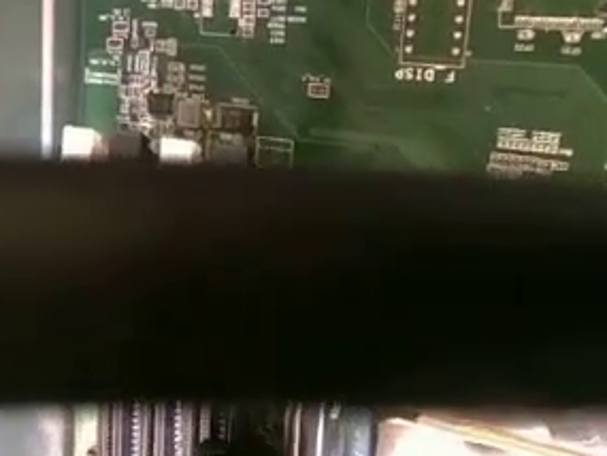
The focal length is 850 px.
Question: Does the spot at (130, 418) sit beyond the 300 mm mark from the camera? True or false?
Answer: false

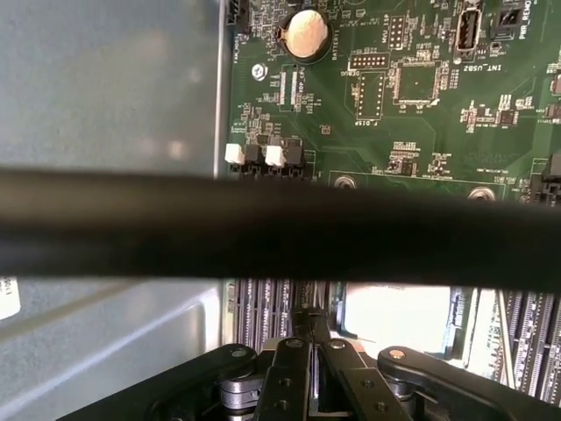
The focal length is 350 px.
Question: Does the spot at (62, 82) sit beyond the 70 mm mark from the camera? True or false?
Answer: true

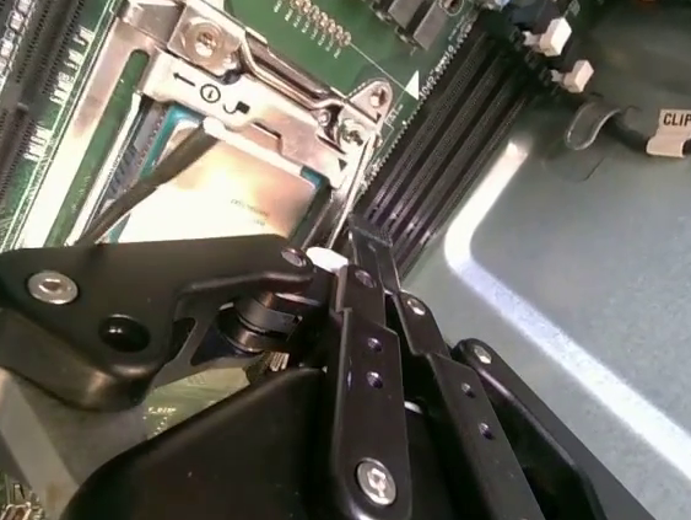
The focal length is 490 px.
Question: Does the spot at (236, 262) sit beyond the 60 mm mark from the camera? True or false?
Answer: true

